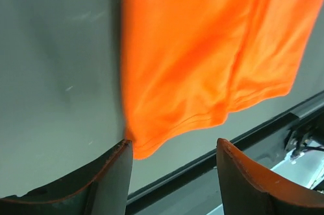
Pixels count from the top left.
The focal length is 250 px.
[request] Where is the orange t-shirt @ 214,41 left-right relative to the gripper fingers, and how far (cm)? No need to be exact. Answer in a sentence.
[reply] The TCP must translate sideways to align with the orange t-shirt @ 214,41, by 3 centimeters right.
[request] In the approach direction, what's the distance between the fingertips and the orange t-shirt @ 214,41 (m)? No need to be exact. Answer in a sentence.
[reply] The forward offset of the orange t-shirt @ 214,41 from the gripper's fingertips along the gripper's axis is 0.08 meters.
